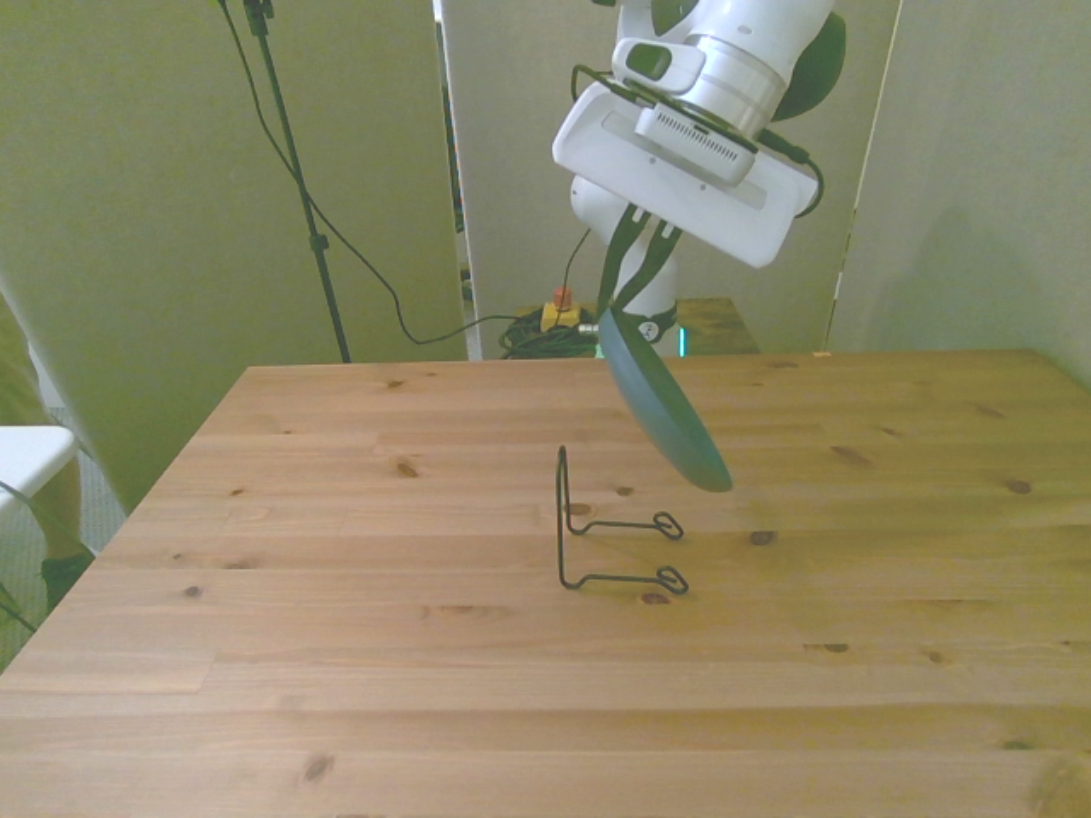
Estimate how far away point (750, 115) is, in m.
0.487
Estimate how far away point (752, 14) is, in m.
0.466
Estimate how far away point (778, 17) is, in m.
0.464
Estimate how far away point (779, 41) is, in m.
0.471
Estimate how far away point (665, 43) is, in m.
0.572
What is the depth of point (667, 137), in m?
0.517
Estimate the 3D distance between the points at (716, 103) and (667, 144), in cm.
5.0
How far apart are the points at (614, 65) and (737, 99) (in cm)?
9.4
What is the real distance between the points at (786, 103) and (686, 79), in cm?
15.6
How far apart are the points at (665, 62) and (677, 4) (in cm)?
7.5
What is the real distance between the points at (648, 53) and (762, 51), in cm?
8.1
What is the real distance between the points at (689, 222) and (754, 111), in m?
0.090
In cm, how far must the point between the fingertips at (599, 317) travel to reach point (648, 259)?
6.5
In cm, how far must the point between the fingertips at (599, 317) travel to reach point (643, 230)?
8.2
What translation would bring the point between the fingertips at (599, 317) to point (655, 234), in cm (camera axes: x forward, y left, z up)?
-3.5, -4.3, 6.3
